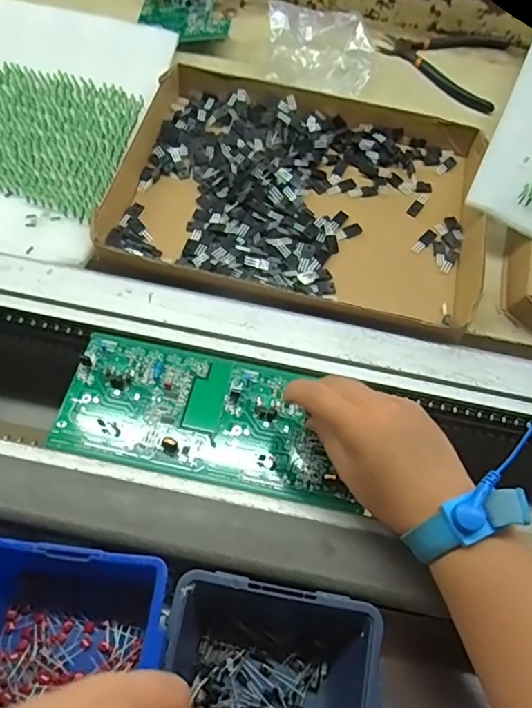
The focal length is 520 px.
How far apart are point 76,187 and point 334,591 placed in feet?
1.266

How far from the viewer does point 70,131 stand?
1.609 feet

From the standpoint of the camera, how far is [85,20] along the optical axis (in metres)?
0.546

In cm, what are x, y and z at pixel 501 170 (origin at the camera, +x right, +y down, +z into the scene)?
(20.6, -16.1, 45.6)

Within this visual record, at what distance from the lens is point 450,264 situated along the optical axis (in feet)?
1.502

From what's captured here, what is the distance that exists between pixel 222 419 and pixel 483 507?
0.586 feet

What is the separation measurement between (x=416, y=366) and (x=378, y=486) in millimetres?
129

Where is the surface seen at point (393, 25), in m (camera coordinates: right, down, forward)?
(0.148, -0.382, 0.609)

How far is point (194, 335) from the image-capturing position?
398 millimetres

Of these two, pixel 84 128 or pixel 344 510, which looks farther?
pixel 84 128

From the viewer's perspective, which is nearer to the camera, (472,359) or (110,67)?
(472,359)

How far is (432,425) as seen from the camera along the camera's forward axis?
1.019 feet

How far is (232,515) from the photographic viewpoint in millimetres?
328

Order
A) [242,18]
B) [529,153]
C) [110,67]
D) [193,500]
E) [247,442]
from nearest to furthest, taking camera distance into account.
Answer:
1. [193,500]
2. [247,442]
3. [529,153]
4. [110,67]
5. [242,18]

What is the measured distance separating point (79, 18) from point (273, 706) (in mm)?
640

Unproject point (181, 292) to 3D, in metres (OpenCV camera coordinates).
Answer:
(-0.067, -0.049, 0.415)

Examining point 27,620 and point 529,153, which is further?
point 529,153

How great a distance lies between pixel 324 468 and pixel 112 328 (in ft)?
0.622

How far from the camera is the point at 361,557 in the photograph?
12.68 inches

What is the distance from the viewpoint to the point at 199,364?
0.395 meters

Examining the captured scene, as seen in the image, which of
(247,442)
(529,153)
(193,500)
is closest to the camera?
(193,500)

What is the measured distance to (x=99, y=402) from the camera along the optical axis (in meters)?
0.370

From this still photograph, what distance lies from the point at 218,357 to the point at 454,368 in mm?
180
